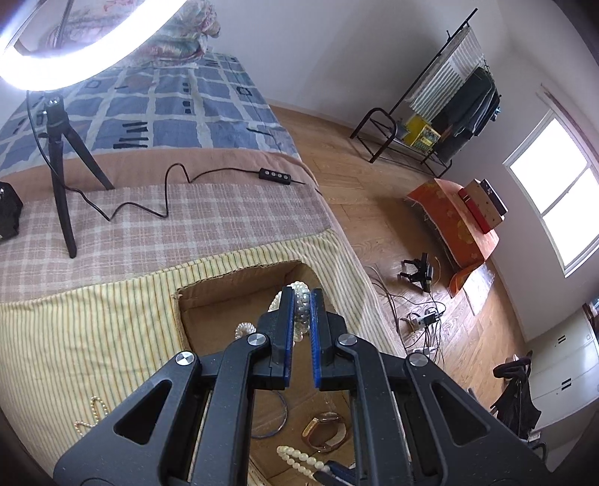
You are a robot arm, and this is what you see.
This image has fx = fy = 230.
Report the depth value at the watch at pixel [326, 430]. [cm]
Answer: 21.3 cm
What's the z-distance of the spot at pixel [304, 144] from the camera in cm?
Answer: 131.7 cm
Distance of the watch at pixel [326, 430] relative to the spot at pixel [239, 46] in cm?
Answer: 162.1 cm
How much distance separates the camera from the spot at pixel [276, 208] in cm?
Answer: 41.3 cm
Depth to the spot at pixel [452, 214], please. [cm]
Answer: 125.6 cm
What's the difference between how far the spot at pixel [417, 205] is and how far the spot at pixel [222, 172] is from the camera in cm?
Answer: 106.5 cm
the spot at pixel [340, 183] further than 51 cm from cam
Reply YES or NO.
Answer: YES
